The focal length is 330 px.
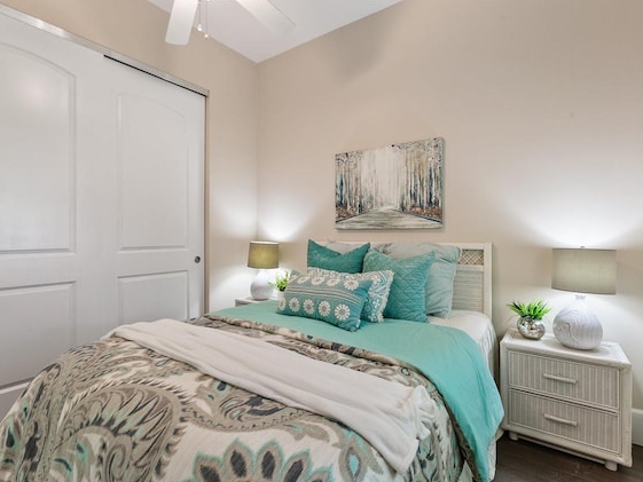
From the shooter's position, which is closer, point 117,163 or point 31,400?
point 31,400

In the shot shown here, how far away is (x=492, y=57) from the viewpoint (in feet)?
7.39

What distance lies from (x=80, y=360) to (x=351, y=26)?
120 inches

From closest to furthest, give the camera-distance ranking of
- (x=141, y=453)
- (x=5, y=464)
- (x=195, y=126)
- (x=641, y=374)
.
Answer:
(x=141, y=453)
(x=5, y=464)
(x=641, y=374)
(x=195, y=126)

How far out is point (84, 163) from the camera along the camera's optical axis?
2264 millimetres

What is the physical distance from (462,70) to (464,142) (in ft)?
1.70

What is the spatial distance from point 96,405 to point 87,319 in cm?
158

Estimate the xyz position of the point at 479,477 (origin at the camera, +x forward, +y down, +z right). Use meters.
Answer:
(1.20, 0.85, 0.57)

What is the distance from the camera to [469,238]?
2342 millimetres

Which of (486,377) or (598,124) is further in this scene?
(598,124)

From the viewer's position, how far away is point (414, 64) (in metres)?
2.56

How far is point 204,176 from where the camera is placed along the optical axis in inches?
121

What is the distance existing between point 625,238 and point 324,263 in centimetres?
173

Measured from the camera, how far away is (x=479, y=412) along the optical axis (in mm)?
1307

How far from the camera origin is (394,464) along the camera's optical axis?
81 centimetres

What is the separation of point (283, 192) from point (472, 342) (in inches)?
89.6

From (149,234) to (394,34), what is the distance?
2.52 metres

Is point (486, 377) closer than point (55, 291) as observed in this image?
Yes

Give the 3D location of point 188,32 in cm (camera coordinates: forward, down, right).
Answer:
(201, -126, -80)

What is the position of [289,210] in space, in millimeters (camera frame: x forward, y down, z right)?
(3292, -307, -318)

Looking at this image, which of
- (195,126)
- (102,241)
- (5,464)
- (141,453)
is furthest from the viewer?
(195,126)

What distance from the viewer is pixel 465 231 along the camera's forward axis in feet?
7.73

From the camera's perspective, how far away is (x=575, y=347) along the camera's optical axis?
5.74ft
